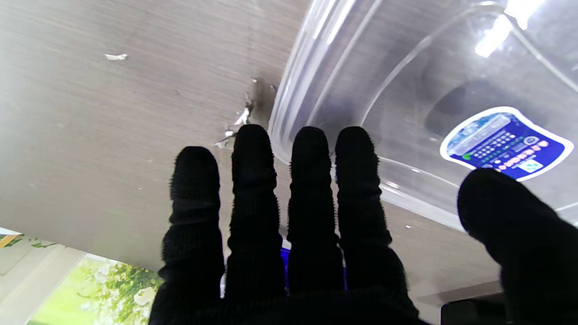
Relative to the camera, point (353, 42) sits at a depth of 10.1 cm.
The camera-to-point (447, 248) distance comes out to 21.1 cm.
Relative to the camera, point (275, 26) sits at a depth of 10.0 cm.
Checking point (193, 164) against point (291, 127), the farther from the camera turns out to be point (291, 127).
